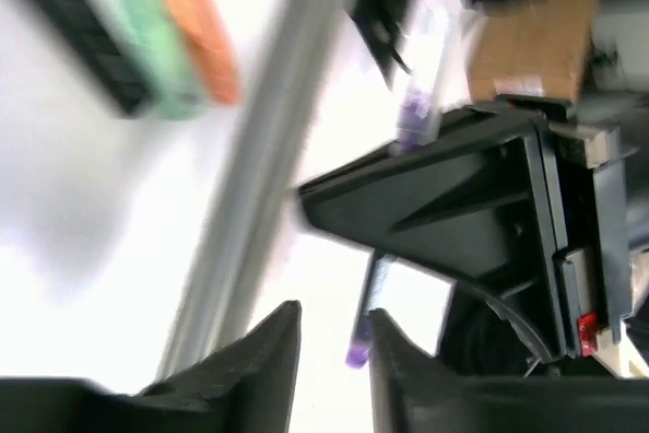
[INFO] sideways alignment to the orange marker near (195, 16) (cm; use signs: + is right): -8.0
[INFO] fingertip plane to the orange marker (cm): 17.1
